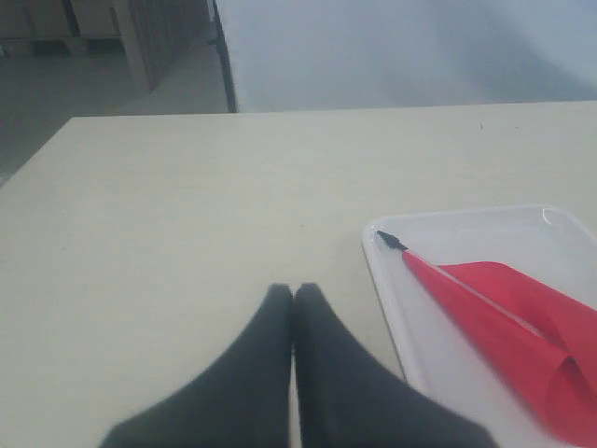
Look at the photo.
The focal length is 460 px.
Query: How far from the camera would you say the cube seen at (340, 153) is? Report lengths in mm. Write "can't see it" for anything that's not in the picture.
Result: can't see it
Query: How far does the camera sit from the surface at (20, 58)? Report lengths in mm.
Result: approx. 3196 millimeters
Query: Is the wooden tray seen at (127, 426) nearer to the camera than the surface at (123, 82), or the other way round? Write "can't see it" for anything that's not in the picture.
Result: can't see it
